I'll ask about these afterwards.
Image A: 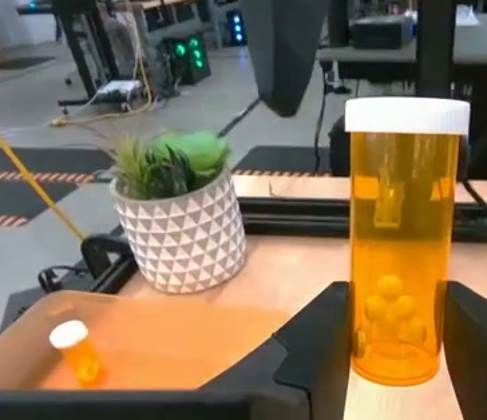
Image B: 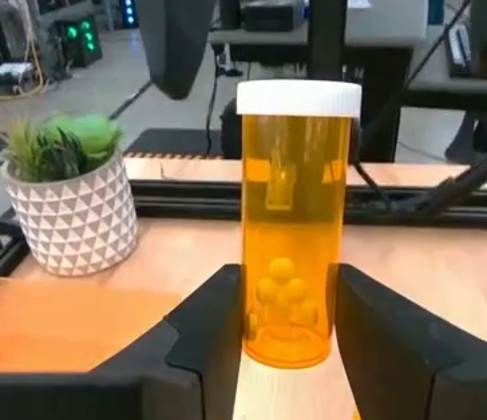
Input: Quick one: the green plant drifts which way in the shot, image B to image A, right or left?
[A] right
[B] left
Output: [A]
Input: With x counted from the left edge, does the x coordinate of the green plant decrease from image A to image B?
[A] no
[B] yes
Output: [B]
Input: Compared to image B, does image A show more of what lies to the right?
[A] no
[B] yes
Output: [A]
